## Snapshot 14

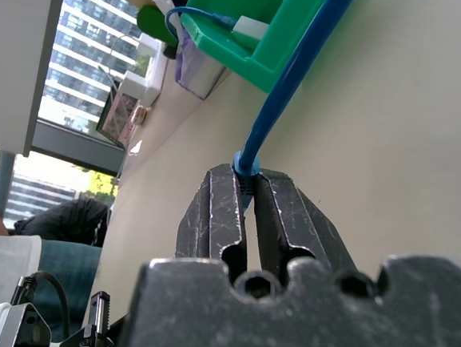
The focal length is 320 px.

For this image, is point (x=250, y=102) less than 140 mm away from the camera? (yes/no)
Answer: no
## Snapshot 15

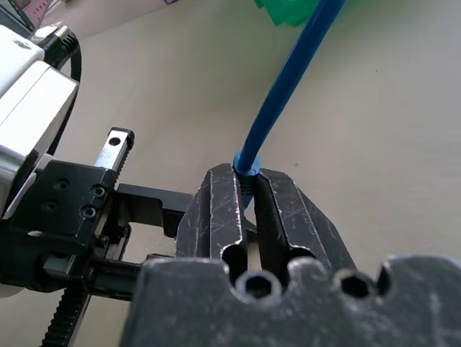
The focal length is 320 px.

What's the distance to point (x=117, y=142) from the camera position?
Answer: The camera is 146 mm from point (x=117, y=142).
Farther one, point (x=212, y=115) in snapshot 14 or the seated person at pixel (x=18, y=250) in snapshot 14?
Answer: The more distant is the seated person at pixel (x=18, y=250) in snapshot 14.
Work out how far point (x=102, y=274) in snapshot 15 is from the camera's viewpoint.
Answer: Its depth is about 128 mm.
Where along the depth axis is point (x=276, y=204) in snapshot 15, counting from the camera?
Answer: Its depth is about 77 mm.
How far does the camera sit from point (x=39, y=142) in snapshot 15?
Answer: It's roughly 88 mm from the lens.
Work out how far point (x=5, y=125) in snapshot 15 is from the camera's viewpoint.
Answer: Somewhere near 81 mm.
